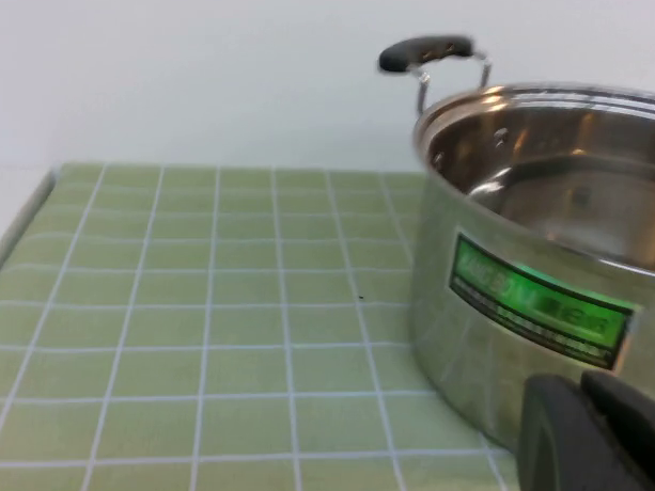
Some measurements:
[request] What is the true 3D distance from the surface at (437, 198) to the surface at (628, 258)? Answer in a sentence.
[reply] As the crow flies, the surface at (437, 198) to the surface at (628, 258) is 21.7 cm.
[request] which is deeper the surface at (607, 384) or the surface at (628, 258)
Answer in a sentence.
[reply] Depth comparison of the surface at (607, 384) and the surface at (628, 258): the farther is the surface at (628, 258).
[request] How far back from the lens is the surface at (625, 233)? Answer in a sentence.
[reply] From the lens, the surface at (625, 233) is about 47.5 cm away.
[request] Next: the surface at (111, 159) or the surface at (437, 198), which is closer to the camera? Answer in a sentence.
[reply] Of the two, the surface at (111, 159) and the surface at (437, 198), the one nearest the camera is the surface at (437, 198).
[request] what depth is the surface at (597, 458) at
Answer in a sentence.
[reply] The surface at (597, 458) sits 8.1 cm from the camera.
